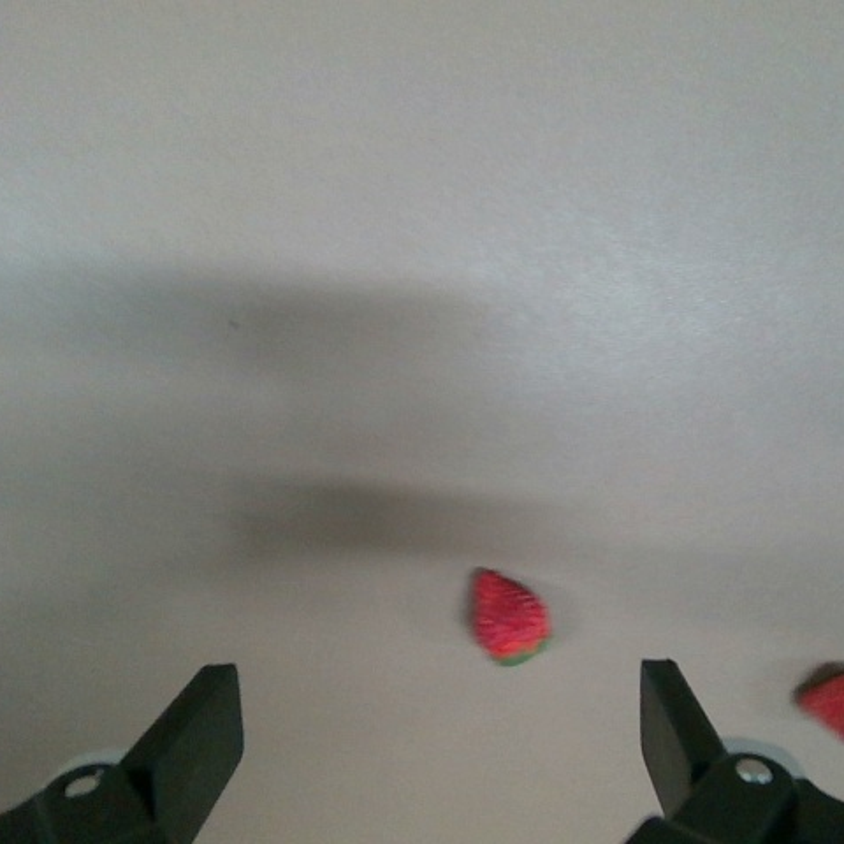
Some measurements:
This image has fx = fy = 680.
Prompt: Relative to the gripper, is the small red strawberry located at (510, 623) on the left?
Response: No.

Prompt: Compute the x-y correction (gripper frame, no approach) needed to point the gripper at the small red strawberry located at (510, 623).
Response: 22 millimeters right and 31 millimeters down.

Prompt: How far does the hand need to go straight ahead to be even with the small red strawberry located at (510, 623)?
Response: 103 millimeters.

